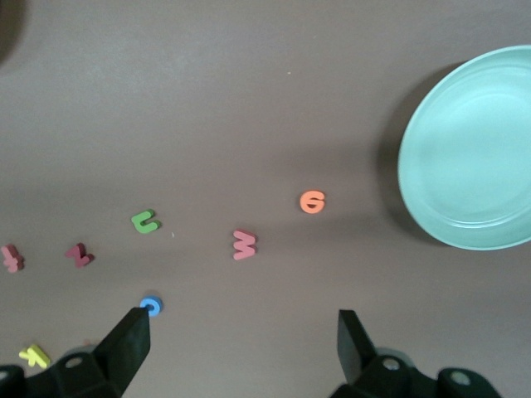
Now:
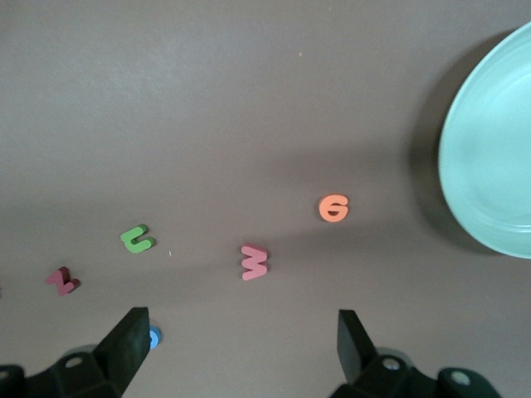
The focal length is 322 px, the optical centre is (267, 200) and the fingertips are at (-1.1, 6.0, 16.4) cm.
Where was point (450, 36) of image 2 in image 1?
[412, 64]
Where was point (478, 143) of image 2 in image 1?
[432, 153]
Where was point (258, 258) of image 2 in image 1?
[248, 242]
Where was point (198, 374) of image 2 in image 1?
[194, 340]
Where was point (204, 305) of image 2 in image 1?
[200, 280]
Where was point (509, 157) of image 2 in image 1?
[457, 165]
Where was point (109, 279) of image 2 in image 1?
[119, 255]
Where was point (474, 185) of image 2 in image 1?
[429, 187]
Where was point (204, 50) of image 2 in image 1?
[207, 64]
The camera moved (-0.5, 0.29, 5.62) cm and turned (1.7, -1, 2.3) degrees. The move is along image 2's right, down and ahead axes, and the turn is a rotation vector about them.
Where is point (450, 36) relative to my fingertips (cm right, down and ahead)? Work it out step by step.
Same point in image 1: (412, 64)
Lens distortion: small
Without the rotation = (412, 64) rotated by (-1.7, 1, -2.3) degrees = (412, 68)
Disparity in x = 412 - 450 = -38 px
Pixels from centre = 412 - 267 = 145 px
Depth = (focal length * move right - pixels from centre * move ahead) / disparity = (322 * (-0.5) - 145 * 5.62) / (-38) = (-161 - 814.9) / (-38) = -975.9 / (-38) = 25.7 cm
Right of the camera: about 14.8 cm
Down from the camera: about -13.2 cm
Offset = (right, down, depth) - fingertips = (14.8, -13.2, 25.7) - (-1.1, 6.0, 16.4) = (15.9, -19.2, 9.3) cm
Is that point where the fingertips would close? no
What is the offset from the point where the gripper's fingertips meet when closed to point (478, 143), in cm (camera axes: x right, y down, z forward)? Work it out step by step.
Same point in image 1: (432, 153)
Lens distortion: small
Without the rotation = (432, 153) rotated by (-1.7, 1, -2.3) degrees = (437, 156)
Disparity in x = 437 - 478 = -41 px
Pixels from centre = 437 - 267 = 170 px
Depth = (focal length * move right - pixels from centre * move ahead) / disparity = (322 * (-0.5) - 170 * 5.62) / (-41) = (-161 - 955.4) / (-41) = -1116.4 / (-41) = 27.2 cm
Right of the camera: about 18.0 cm
Down from the camera: about -4.9 cm
Offset = (right, down, depth) - fingertips = (18.0, -4.9, 27.2) - (-1.1, 6.0, 16.4) = (19.1, -10.9, 10.8) cm
Is that point where the fingertips would close? no
